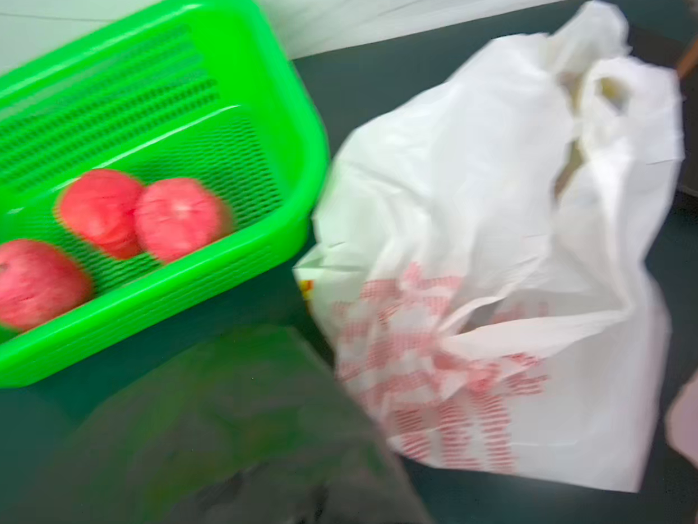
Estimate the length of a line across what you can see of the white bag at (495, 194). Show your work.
Physical size ~ 27.5 cm
Endpoints: (459, 468), (517, 35)
Size in pixels = sqrt((517 - 459)**2 + (468 - 35)**2) = 437 px
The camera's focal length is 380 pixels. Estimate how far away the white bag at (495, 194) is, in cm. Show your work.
Depth = focal length * physical size / size in pixels = 380 * 27.5 / 437 = 23.9 cm
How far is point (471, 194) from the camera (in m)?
0.259
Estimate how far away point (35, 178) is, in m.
0.403
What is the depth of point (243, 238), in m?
0.265
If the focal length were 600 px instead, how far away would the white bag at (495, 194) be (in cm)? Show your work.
Depth = focal length * physical size / size in pixels = 600 * 27.5 / 437 = 37.8 cm
